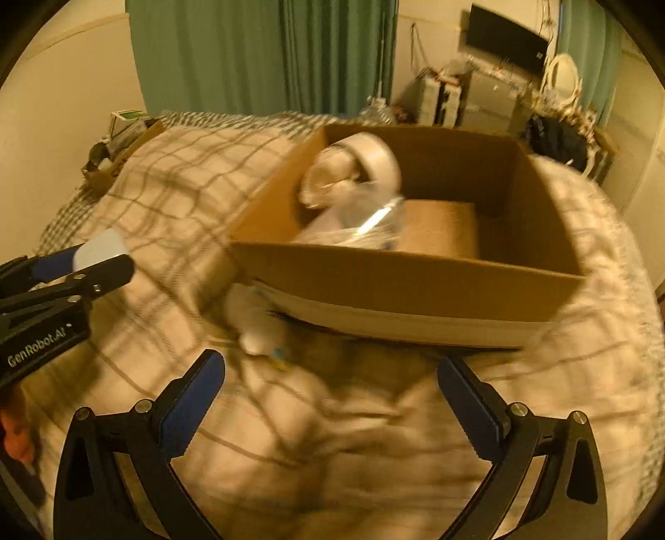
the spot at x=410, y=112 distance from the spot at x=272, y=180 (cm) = 207.7
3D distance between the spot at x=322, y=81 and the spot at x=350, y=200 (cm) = 226.4
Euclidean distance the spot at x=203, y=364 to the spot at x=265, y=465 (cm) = 11.5
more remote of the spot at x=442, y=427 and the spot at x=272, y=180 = spot at x=272, y=180
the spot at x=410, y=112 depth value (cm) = 168.9
